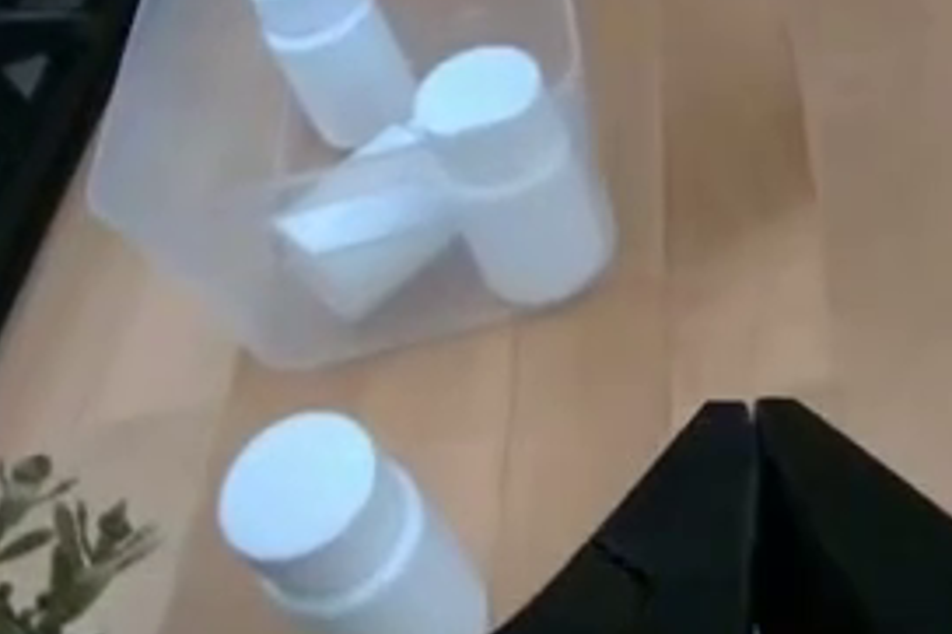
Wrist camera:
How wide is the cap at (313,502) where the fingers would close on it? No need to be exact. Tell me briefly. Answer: 4 centimetres, roughly.
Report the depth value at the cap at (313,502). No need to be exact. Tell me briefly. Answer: Close to 23 centimetres.
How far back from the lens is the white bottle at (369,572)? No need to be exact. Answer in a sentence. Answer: The camera is 24 centimetres from the white bottle at (369,572).
